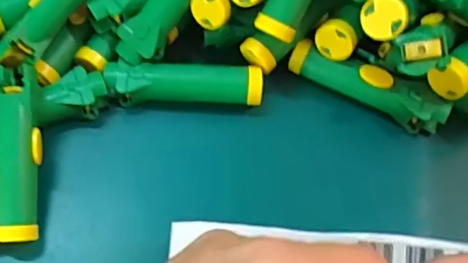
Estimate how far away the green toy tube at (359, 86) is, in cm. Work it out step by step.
Endpoints: (295, 45), (445, 121)
True size: about 8.6 cm
Apparent size = sqrt((445 - 295)^2 + (121 - 45)^2) = 168 px
Focal length: about 560 px
Depth = focal length * true size / apparent size = 560 * 8.6 / 168 = 28.7 cm
